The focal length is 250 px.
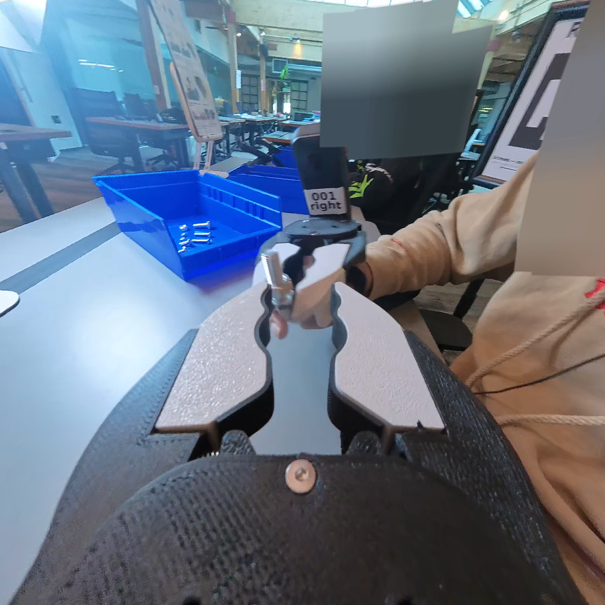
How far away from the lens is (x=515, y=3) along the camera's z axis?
4208 millimetres

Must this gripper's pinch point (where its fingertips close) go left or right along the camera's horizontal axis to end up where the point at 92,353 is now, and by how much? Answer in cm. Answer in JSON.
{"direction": "left", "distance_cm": 22.8}

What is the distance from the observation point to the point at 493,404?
0.23 m

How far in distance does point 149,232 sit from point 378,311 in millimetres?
416

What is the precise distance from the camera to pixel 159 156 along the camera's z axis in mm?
4163

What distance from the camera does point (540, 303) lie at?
0.24 meters

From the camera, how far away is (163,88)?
4065 mm

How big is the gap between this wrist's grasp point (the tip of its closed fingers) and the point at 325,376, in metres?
0.16

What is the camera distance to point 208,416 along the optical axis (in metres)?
0.06

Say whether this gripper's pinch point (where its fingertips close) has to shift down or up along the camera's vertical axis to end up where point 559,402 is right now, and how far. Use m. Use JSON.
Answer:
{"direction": "down", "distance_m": 0.090}

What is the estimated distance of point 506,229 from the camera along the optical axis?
0.31 m

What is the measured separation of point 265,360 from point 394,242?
34.4 centimetres

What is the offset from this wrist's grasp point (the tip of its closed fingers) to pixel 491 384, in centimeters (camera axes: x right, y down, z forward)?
(18.3, 8.8, 10.1)

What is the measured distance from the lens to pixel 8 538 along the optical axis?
15.8cm

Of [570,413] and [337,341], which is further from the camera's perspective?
[570,413]

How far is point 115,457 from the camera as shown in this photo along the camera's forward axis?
0.06m

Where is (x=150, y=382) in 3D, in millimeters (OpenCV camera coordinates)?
(-44, 23, 73)

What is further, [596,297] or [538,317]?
[538,317]

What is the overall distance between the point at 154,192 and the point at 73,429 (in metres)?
0.51

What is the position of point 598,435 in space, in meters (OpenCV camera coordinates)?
(0.208, 0.094, 0.178)

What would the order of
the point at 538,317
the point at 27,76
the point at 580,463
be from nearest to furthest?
1. the point at 580,463
2. the point at 538,317
3. the point at 27,76

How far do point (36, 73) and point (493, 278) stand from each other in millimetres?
6435

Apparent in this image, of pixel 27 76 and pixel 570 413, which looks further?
pixel 27 76

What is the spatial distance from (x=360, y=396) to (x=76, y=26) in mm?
6819

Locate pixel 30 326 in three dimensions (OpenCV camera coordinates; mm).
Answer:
(-320, 28, 298)

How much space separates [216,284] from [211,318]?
32.2cm

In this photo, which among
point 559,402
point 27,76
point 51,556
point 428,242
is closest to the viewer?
point 51,556
